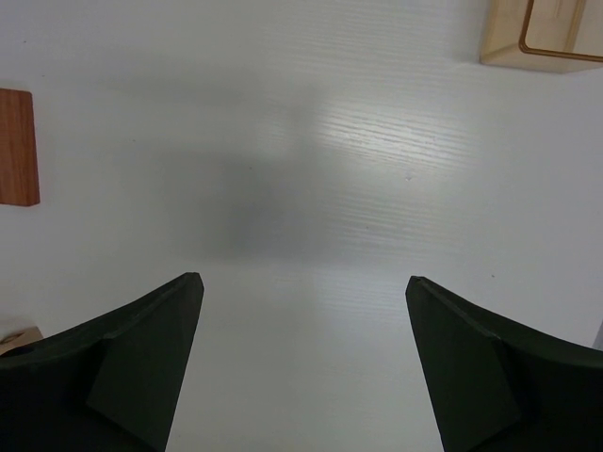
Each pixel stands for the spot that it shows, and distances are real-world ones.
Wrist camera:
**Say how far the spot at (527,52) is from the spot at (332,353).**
Around 28.2 cm, point to point.

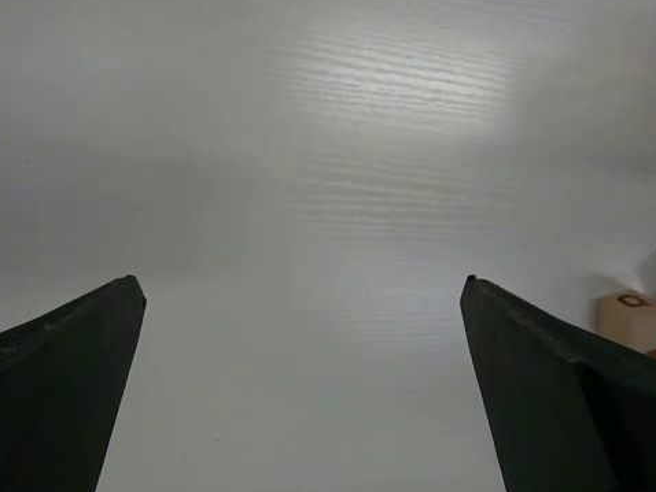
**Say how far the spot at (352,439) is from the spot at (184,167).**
Around 20.5 cm, point to point.

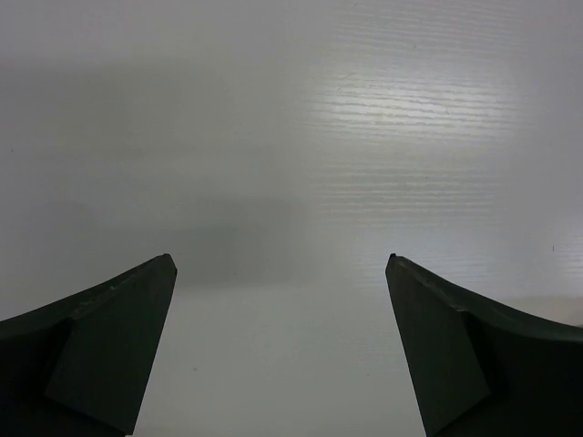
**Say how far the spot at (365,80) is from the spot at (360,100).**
Around 1.2 cm, point to point.

